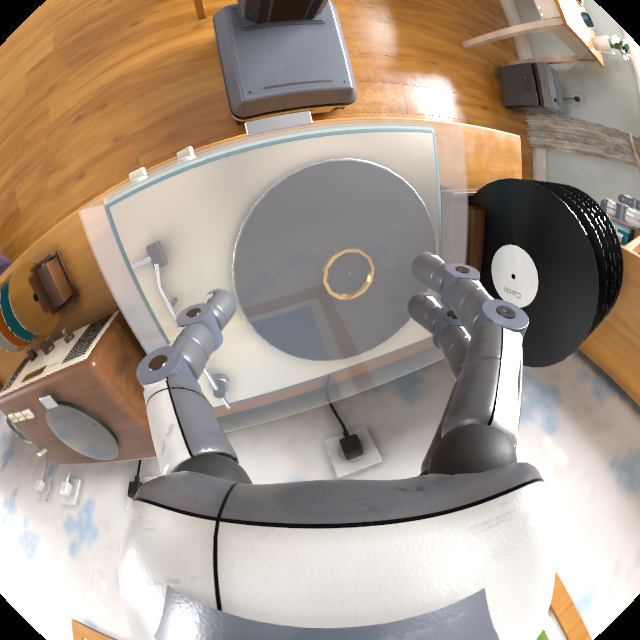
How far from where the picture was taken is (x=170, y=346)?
86 mm

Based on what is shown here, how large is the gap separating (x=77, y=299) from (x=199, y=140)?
883 millimetres

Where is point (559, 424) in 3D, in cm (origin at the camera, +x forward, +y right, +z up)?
(32.3, 49.2, -21.5)

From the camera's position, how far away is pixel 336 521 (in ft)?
0.081

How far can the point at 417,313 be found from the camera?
0.123 meters

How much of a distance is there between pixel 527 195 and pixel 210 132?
111.6cm

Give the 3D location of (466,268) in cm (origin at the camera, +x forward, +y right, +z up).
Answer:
(9.5, 6.3, 2.2)

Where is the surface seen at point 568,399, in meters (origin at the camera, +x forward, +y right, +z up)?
(0.354, 0.559, -0.179)

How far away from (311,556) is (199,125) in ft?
4.036

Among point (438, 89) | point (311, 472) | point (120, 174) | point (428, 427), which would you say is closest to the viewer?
point (311, 472)

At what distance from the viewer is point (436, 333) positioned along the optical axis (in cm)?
11.3

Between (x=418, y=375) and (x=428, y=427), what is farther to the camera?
(x=418, y=375)

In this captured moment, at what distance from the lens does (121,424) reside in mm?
261

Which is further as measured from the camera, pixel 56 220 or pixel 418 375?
pixel 56 220

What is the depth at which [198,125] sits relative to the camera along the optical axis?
75.8 cm

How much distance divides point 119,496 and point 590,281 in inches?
36.20

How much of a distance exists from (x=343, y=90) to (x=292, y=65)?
0.676 feet

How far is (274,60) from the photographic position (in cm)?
52.2

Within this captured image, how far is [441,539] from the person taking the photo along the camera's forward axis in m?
0.020

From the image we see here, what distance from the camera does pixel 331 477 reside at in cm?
38.5

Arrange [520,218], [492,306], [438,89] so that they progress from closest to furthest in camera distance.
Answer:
1. [492,306]
2. [520,218]
3. [438,89]

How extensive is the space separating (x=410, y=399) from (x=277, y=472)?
30.4 cm

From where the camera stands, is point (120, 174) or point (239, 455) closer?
point (239, 455)
